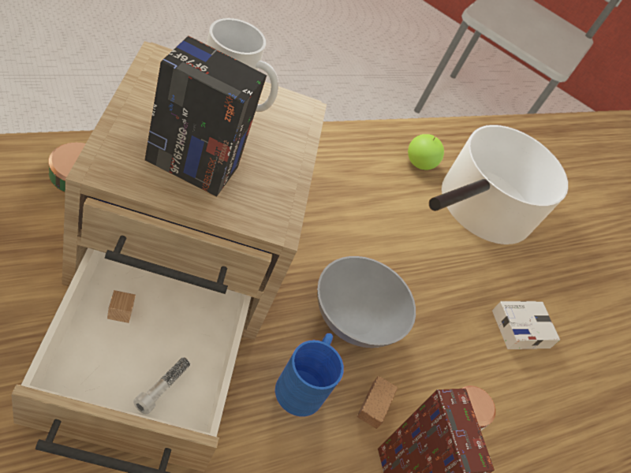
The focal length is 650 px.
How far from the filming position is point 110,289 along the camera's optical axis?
0.881 m

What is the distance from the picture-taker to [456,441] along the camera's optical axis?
2.332 feet

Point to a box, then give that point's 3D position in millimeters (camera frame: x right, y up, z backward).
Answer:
(525, 325), at (342, -144, -1064)

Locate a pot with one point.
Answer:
(509, 173)

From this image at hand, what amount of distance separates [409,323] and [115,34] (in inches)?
74.09

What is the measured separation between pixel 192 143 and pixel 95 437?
0.349 meters

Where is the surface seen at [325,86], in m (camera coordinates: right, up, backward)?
(0.039, 0.594, -2.590)

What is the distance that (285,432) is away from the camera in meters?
0.854

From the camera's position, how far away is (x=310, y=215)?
1109 mm

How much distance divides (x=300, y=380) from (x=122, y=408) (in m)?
0.217

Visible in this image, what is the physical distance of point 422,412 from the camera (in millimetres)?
774

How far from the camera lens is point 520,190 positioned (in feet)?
4.323

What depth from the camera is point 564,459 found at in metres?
0.962

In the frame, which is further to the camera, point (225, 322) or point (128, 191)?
point (225, 322)

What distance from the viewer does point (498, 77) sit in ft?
10.000

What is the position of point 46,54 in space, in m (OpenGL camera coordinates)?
(-0.908, 0.615, -2.213)

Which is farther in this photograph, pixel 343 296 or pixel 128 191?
pixel 343 296

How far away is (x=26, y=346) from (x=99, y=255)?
0.151 meters

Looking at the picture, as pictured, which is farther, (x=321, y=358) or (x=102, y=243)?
(x=321, y=358)
